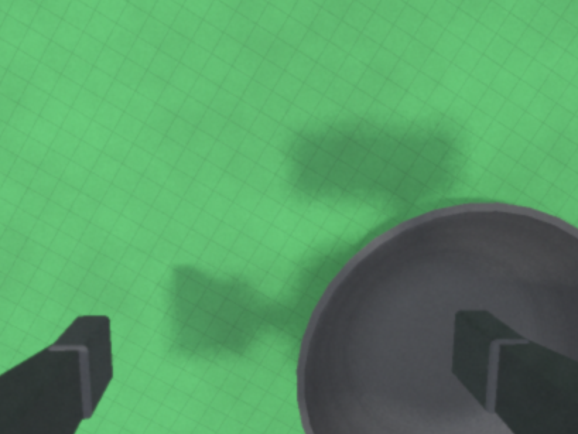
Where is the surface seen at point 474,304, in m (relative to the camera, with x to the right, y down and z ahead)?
(0.077, 0.036, 0.194)

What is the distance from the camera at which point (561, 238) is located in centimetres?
17.0

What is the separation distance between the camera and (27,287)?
0.563 feet

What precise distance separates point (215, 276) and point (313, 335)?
47 mm

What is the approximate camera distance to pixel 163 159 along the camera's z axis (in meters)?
0.169

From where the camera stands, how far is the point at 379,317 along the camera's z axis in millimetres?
189

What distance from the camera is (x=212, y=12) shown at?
162 millimetres

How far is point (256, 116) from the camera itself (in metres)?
0.171

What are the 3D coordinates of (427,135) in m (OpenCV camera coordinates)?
(0.055, -0.034, 0.182)

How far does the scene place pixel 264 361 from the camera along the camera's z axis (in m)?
0.191

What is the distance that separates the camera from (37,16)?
0.504 ft

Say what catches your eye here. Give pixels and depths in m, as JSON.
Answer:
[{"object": "bowl", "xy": [400, 361], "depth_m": 0.194}]
